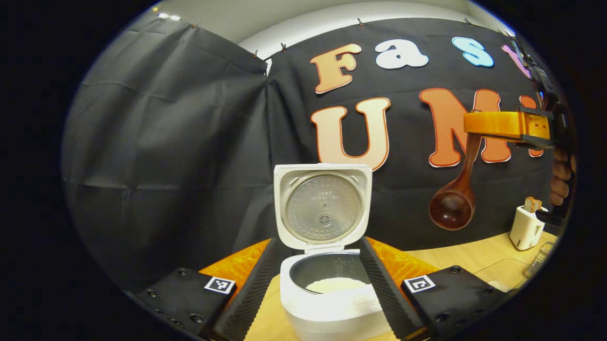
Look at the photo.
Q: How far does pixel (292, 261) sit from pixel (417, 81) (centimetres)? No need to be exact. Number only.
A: 78
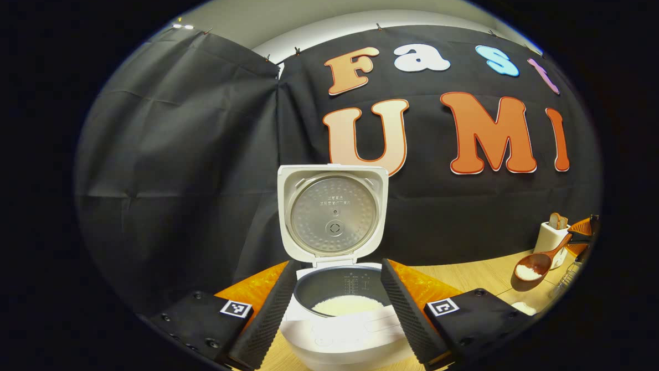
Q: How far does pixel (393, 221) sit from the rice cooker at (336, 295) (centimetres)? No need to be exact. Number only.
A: 33
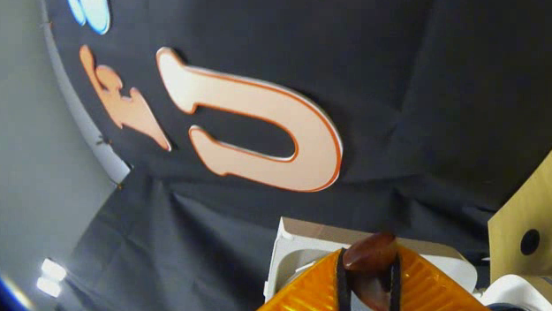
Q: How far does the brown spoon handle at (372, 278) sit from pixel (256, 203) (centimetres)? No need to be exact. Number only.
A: 61
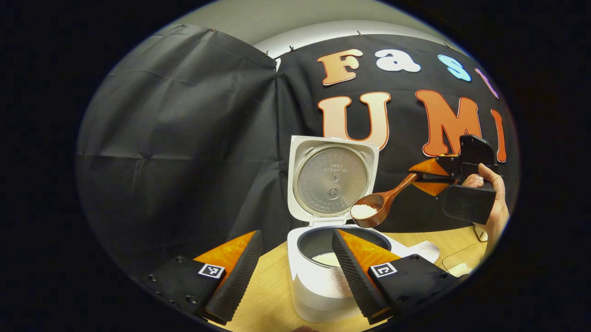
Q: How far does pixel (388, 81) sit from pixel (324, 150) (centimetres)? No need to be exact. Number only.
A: 52
